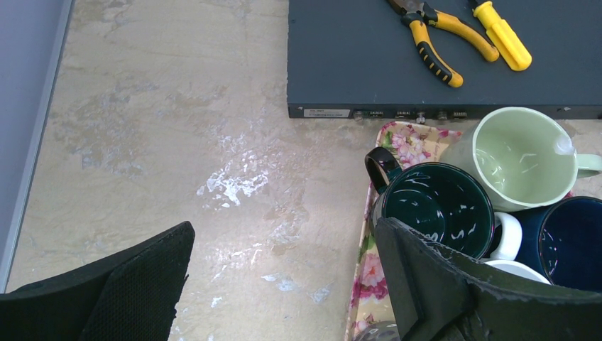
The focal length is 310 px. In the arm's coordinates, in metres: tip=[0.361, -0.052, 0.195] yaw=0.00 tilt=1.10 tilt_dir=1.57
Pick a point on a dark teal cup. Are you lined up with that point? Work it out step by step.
Dark teal cup: pixel (433, 197)
Spot straight below the gripper: (297, 243)
Error right in the image ≈ 0.135 m
Error up in the image ≈ 0.043 m
Image right, in the arm's axes = (cos(yaw), sin(yaw)) = (cos(0.00), sin(0.00)) = (1.000, 0.000)
Image up, in the arm's axes = (-sin(yaw), cos(yaw)) = (0.000, 1.000)
Move = error right · image right + error up · image up = 0.135 · (1.000, 0.000) + 0.043 · (0.000, 1.000) = (0.135, 0.043) m
Target = tip + move = (0.361, -0.052) + (0.135, 0.043) = (0.496, -0.009) m
Distance to move = √(0.135² + 0.043²) = 0.142 m
Lined up (within 0.02 m)? 0.142 ≥ 0.02, so no
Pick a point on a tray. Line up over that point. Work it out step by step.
Tray: pixel (417, 142)
Spot straight below the gripper: (297, 243)
Error right in the image ≈ 0.135 m
Error up in the image ≈ 0.111 m
Image right, in the arm's axes = (cos(yaw), sin(yaw)) = (cos(0.00), sin(0.00)) = (1.000, 0.000)
Image up, in the arm's axes = (-sin(yaw), cos(yaw)) = (0.000, 1.000)
Move = error right · image right + error up · image up = 0.135 · (1.000, 0.000) + 0.111 · (0.000, 1.000) = (0.135, 0.111) m
Target = tip + move = (0.361, -0.052) + (0.135, 0.111) = (0.496, 0.059) m
Distance to move = √(0.135² + 0.111²) = 0.175 m
Lined up before the move (within 0.02 m)? 0.175 ≥ 0.02, so no
